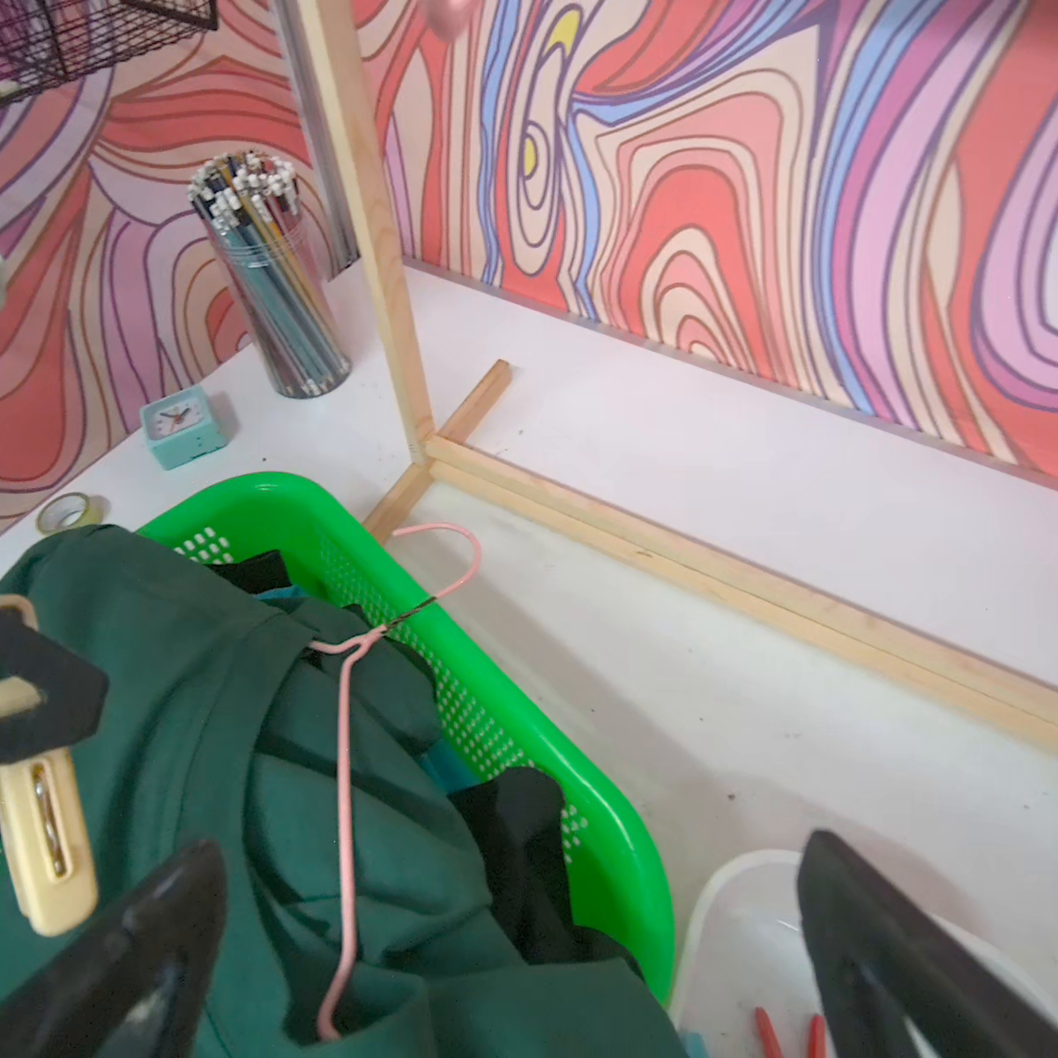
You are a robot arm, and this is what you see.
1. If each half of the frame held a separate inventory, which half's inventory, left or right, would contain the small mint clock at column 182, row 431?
left
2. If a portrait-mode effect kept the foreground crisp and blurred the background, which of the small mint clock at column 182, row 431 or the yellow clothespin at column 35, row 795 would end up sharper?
the yellow clothespin
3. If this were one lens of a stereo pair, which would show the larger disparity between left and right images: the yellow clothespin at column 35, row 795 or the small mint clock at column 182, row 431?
the yellow clothespin
